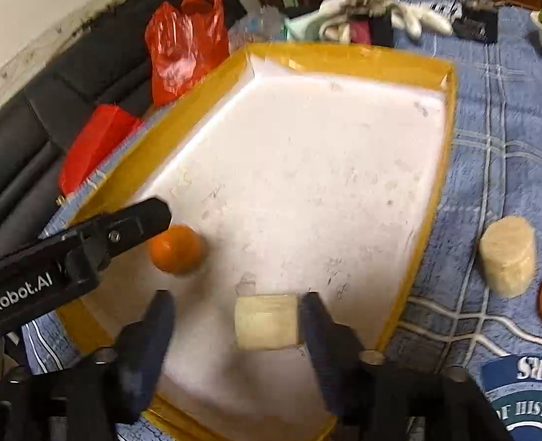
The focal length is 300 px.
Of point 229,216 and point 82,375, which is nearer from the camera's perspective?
point 82,375

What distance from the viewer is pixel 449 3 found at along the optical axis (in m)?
0.37

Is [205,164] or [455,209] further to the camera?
[205,164]

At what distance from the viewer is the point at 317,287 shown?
16.9cm

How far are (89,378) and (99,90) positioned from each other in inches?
43.72

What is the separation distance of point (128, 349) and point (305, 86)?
292mm

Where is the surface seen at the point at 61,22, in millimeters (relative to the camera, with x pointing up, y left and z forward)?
(819, 823, 815)

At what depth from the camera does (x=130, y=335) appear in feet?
0.27

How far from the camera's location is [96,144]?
26.70 inches

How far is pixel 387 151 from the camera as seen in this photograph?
21.6 centimetres

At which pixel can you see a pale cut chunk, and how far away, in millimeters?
[266, 321], 141 millimeters

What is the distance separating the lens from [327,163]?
0.22 meters

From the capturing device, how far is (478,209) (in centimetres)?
16.4

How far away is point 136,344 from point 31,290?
0.04 meters

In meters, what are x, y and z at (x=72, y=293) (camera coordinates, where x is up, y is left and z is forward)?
(-0.024, 0.062, 0.079)

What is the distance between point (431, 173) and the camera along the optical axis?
0.628 ft

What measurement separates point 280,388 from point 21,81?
1.32 meters

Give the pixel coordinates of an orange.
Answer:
[175, 255]

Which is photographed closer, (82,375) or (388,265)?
(82,375)
